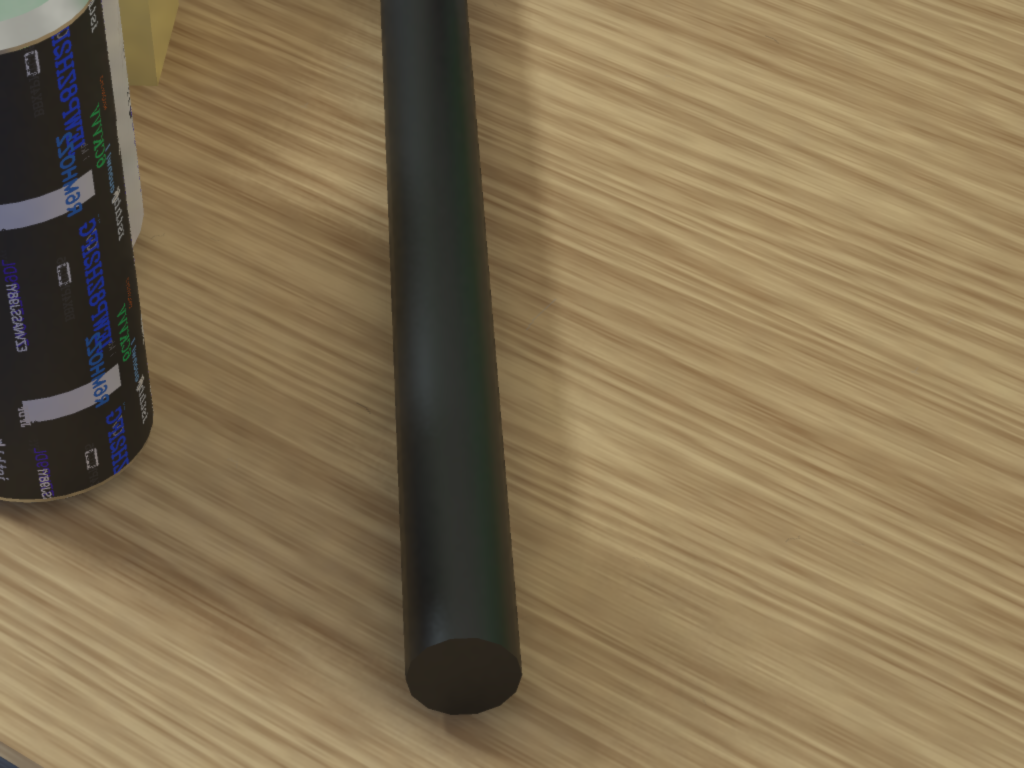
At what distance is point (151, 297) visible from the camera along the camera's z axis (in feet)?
2.168

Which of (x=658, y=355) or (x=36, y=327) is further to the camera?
(x=658, y=355)

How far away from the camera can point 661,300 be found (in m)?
0.660

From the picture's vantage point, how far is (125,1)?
0.711m

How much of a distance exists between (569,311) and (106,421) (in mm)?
129

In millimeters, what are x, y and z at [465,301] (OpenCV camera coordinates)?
(-11, -20, 622)

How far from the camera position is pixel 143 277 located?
0.667 metres

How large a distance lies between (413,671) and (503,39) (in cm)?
26.0

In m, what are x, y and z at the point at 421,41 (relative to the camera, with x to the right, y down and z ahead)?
(-0.025, -0.094, 0.702)

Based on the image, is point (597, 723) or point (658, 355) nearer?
point (597, 723)

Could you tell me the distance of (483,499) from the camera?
1.877 feet

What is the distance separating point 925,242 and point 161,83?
8.72 inches

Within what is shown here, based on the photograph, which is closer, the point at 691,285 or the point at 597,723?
the point at 597,723

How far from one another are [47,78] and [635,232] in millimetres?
202

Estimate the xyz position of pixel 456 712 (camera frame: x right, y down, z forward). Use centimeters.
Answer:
(-1.2, 7.1, 55.4)

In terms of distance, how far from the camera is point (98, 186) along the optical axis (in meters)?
0.555

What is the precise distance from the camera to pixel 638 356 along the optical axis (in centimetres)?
64.4

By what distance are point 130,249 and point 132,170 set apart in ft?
0.264

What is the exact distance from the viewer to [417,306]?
0.621 m

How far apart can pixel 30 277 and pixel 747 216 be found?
21.3cm

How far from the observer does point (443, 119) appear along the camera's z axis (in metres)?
0.676
